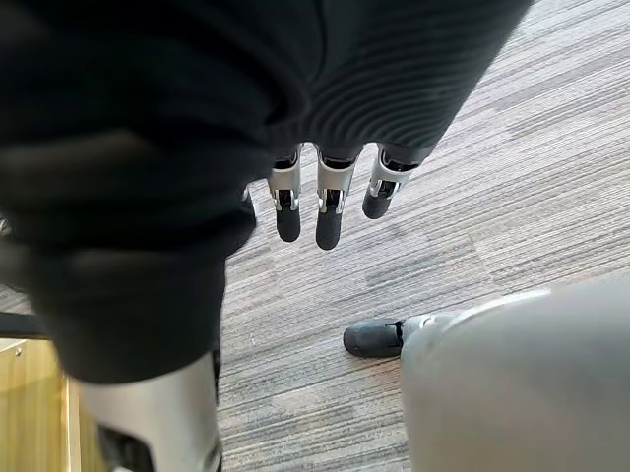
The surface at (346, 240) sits 23.6 inches from the camera.
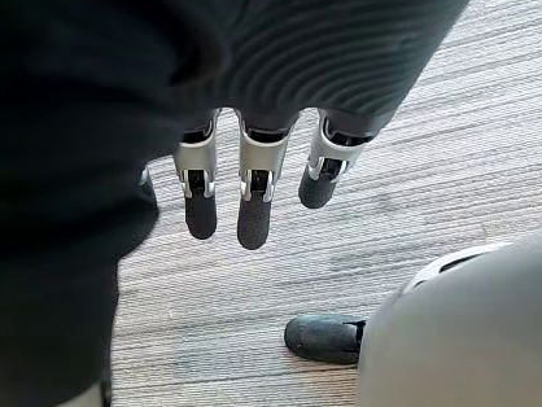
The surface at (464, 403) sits 3.9 inches from the camera.
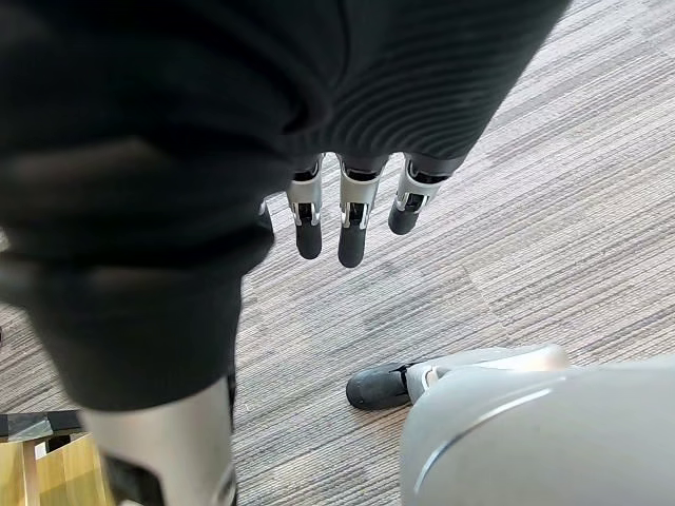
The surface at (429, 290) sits 21.8 inches from the camera.
